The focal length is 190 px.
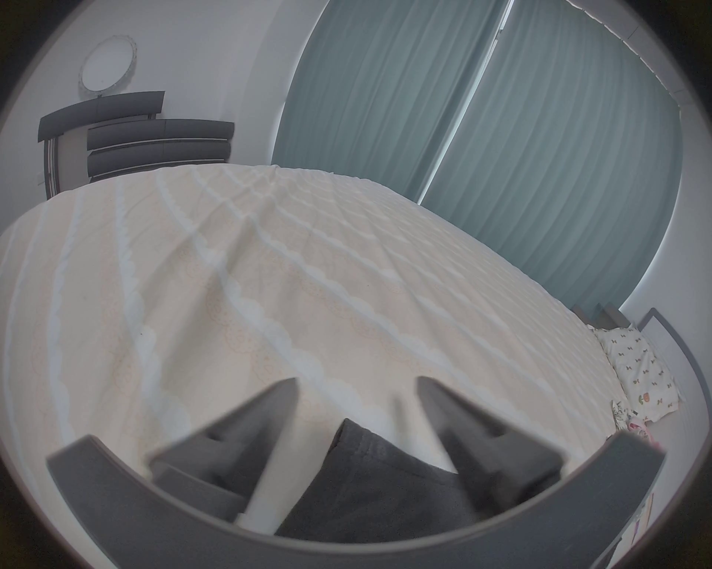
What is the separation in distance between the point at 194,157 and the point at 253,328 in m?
1.89

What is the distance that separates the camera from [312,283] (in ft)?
0.57

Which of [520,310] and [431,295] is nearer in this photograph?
[431,295]

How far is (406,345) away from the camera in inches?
6.10

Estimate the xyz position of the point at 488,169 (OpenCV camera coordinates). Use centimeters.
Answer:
(83.8, -72.2, 94.3)

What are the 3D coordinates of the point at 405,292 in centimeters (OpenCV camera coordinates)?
(5.8, 0.9, 21.8)

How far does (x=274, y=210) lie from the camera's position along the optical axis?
0.876 feet

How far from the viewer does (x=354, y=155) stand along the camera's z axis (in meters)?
1.33

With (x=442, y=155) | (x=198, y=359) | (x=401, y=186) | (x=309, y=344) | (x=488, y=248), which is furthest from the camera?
(x=401, y=186)

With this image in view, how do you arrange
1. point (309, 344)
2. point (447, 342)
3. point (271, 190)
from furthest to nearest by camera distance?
point (271, 190)
point (447, 342)
point (309, 344)

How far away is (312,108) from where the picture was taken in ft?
4.26

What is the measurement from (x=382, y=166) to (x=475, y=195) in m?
0.68

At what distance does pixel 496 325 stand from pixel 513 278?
0.49m

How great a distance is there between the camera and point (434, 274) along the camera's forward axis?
0.29 m

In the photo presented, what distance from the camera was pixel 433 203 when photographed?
1213mm

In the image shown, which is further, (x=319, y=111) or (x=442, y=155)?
(x=319, y=111)

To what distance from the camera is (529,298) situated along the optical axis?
456mm

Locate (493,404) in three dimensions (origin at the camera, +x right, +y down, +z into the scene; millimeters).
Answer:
(122, 107, 130)

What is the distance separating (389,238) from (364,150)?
1.32 meters

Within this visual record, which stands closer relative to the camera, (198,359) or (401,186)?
(198,359)

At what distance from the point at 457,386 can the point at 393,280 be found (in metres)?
0.13

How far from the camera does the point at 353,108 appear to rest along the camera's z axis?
116.5 centimetres

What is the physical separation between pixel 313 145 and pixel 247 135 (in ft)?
2.06
